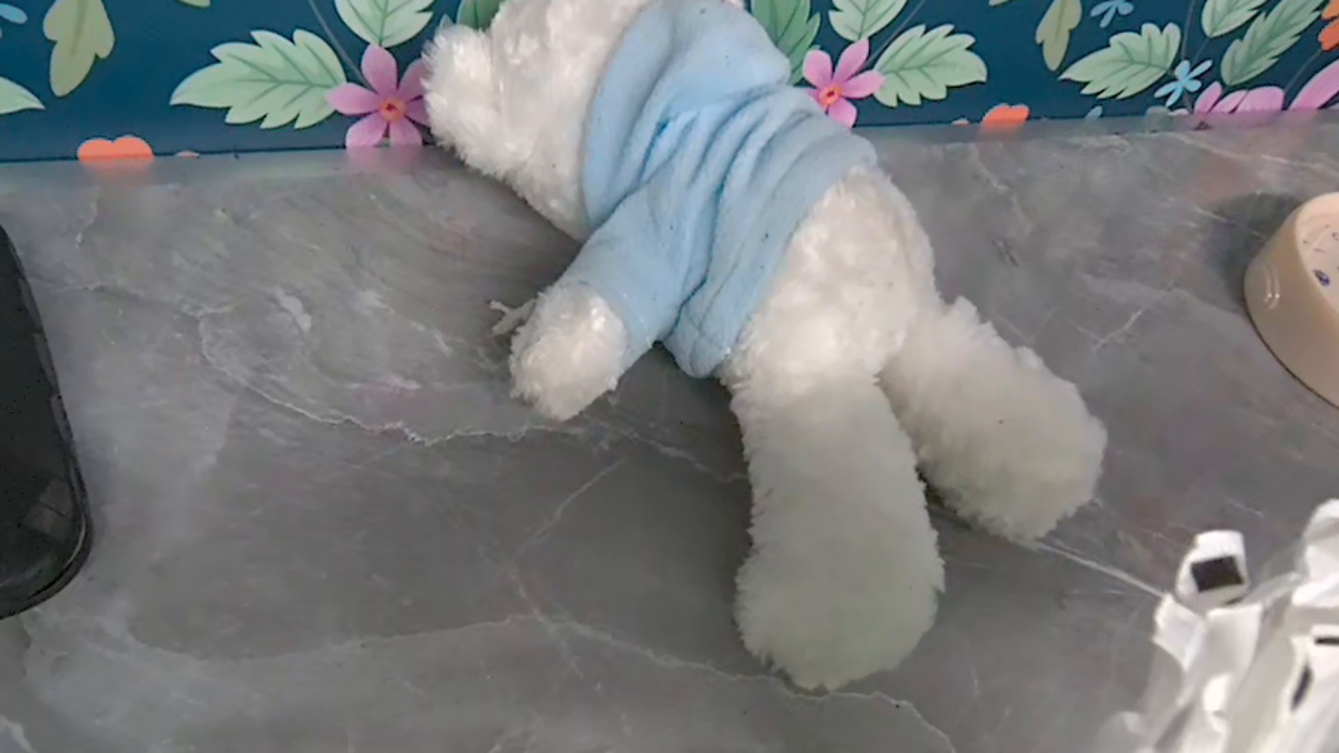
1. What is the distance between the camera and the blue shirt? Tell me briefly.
The blue shirt sits about 0.370 metres away.
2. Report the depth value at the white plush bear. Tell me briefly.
I'd estimate 0.381 metres.
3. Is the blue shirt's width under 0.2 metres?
Yes
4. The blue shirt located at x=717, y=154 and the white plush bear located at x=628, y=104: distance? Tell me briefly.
They're about 0.040 metres apart.
